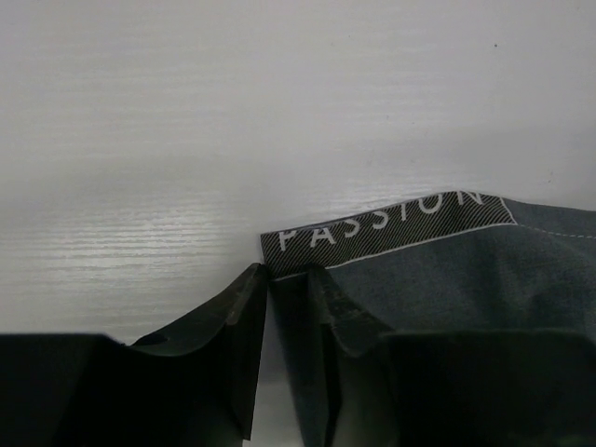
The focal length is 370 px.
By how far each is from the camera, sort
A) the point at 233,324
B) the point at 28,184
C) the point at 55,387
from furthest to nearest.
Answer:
1. the point at 28,184
2. the point at 233,324
3. the point at 55,387

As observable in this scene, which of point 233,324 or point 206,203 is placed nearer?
point 233,324

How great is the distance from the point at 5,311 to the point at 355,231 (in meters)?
0.13

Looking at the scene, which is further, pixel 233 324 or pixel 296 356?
pixel 296 356

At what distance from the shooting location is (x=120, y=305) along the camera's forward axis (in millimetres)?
134

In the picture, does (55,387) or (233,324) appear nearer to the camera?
(55,387)

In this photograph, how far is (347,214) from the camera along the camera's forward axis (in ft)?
0.46

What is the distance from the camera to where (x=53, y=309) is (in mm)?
133

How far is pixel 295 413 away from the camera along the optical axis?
137 mm

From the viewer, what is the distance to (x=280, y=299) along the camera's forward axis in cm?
13.5

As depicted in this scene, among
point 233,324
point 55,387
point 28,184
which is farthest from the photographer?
point 28,184

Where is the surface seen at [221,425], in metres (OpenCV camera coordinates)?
(-0.017, 0.042, 0.077)

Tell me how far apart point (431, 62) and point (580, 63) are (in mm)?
62

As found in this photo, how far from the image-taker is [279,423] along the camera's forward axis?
140 millimetres

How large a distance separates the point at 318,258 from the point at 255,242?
0.02 meters

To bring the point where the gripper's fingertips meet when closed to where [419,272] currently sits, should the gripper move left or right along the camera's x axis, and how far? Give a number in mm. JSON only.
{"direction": "right", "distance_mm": 51}

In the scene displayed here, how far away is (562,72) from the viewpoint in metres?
0.14

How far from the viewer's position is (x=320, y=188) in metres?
0.14

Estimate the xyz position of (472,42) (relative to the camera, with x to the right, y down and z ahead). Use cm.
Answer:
(6.8, -7.4, 14.2)

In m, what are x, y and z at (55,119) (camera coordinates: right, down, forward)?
(-0.089, -0.040, 0.131)

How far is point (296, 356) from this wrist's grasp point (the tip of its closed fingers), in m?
0.04

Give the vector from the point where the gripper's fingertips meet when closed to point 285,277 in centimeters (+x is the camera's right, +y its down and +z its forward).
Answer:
(0.0, 0.2, -1.4)

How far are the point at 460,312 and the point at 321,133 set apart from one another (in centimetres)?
8.5

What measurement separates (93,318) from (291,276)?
7.5cm

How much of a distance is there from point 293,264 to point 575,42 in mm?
144

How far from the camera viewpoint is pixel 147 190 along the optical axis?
134 millimetres

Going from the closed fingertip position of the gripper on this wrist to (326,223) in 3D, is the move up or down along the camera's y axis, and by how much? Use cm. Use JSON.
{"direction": "up", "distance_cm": 1.8}
